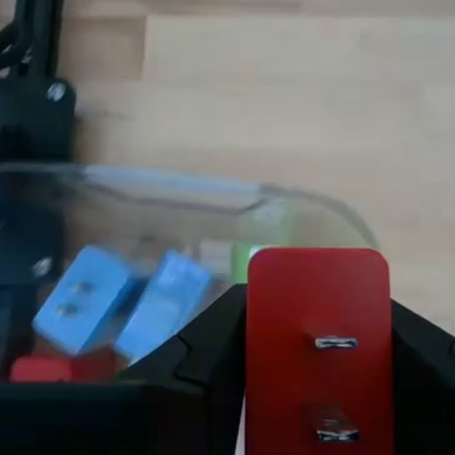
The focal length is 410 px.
In a left-right mirrored copy of the photo, which side of the blue block near column 80, row 311 is the red block near column 319, row 392 on, right or left? Left.
Which wording, farther from or closer to, turns 'the blue block near column 80, row 311 is ___ the lens than the red block near column 319, row 392' into an incorrect statement? Closer to.
Asked to hand over the left-hand one of the two as seen in the picture, which would you give, the blue block near column 80, row 311 or the red block near column 319, row 392? The blue block.
If depth is the z coordinate along the optical axis, pointing away from the lens, is the depth of the blue block near column 80, row 311 higher than that of the red block near column 319, row 392? Yes.
